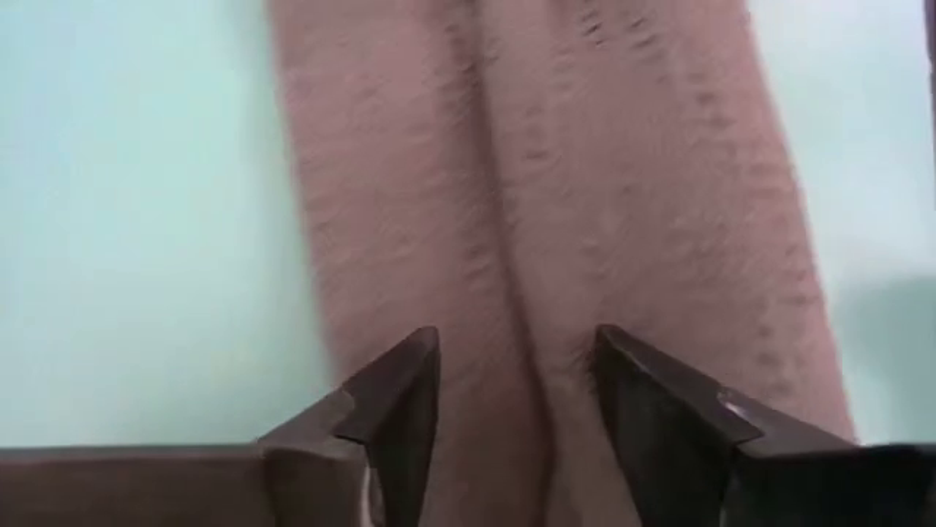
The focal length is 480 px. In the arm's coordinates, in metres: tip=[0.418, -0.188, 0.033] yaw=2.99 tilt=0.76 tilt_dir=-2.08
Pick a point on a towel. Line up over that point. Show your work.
Towel: at (556, 220)
Spot straight below the gripper: (507, 354)
Offset right in the image ≈ 0.009 m
Offset up in the image ≈ 0.032 m
Image right, in the arm's axes = (cos(yaw), sin(yaw)) = (cos(2.99), sin(2.99)) = (-0.989, 0.151)
Image up, in the arm's axes = (-sin(yaw), cos(yaw)) = (-0.151, -0.989)
Move = offset right × image right + offset up × image up = 0.009 × (-0.989, 0.151) + 0.032 × (-0.151, -0.989) = (-0.014, -0.030) m
New position = tip + move = (0.418, -0.188) + (-0.014, -0.030) = (0.404, -0.218) m
Length of the move = √((-0.014)² + (-0.030)²) = 0.033 m
Already lined up (within 0.02 m)? 0.033 ≥ 0.02, so no
